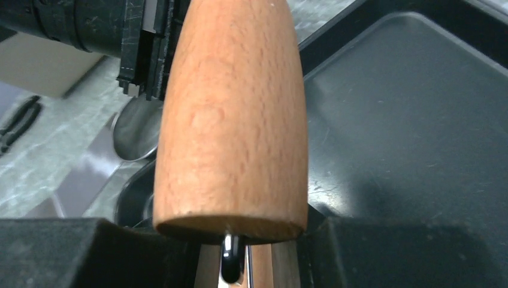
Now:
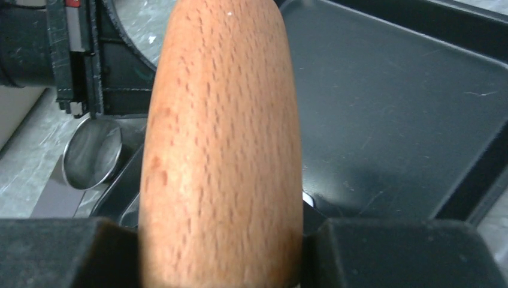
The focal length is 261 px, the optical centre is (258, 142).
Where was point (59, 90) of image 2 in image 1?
[121, 67]
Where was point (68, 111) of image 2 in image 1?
[125, 91]
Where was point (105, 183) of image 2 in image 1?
[145, 159]
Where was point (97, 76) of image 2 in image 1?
[162, 60]
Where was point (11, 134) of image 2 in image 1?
[80, 77]
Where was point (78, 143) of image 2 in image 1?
[129, 112]
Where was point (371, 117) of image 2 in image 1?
[449, 189]
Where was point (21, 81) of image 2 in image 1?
[90, 47]
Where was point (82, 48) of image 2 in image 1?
[154, 30]
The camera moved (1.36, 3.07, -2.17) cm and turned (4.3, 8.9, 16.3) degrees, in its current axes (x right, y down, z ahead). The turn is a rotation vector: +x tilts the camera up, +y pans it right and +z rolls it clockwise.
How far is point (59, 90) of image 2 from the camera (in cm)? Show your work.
In image 1: (121, 67)
Lens distortion: small
Corrected for the turn = (121, 67) rotated by (-4.3, -8.9, -16.3) degrees = (52, 132)
Shift in y = 132 - 90 = 42 px
Pixels from centre = 132 - 142 = -10 px
Depth = (focal length · move down - pixels from centre · move ahead) / shift = (261 · 3.07 - (-10) · (-2.17)) / 42 = (801.27 - 21.7) / 42 = 779.57 / 42 = 18.6 cm
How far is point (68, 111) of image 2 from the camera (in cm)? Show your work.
In image 1: (125, 91)
Lens distortion: small
Corrected for the turn = (125, 91) rotated by (-4.3, -8.9, -16.3) degrees = (63, 156)
Shift in y = 156 - 111 = 45 px
Pixels from centre = 156 - 142 = 14 px
Depth = (focal length · move down - pixels from centre · move ahead) / shift = (261 · 3.07 - 14 · (-2.17)) / 45 = (801.27 - (-30.38)) / 45 = 831.65 / 45 = 18.5 cm
